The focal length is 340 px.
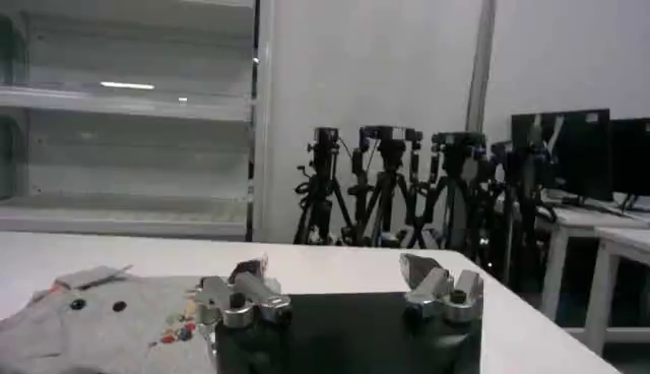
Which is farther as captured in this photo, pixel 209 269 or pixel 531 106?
pixel 531 106

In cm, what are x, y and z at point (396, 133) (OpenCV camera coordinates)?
(25.7, -22.7, 128.2)

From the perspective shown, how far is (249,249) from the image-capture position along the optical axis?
2.188 ft

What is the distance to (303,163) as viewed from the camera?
1.623 metres

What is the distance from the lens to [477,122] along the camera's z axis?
1763 mm

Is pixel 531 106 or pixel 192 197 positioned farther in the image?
pixel 531 106

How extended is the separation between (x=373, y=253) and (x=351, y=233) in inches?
22.48

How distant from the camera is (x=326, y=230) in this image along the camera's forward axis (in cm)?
113.5

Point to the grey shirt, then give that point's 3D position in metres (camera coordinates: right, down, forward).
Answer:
(96, 321), at (-0.253, 0.139, 0.362)

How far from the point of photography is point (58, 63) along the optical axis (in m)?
1.318

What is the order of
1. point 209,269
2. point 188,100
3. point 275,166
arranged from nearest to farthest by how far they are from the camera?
point 209,269 → point 188,100 → point 275,166

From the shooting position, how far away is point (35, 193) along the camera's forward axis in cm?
132.0

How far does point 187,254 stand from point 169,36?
3.681 ft

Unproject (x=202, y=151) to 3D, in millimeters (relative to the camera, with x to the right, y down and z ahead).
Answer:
(-530, -174, 1407)

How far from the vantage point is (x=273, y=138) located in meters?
1.575

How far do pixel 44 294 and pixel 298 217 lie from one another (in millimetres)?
1239

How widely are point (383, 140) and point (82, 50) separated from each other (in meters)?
1.245

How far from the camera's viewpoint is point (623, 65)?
5.987 ft
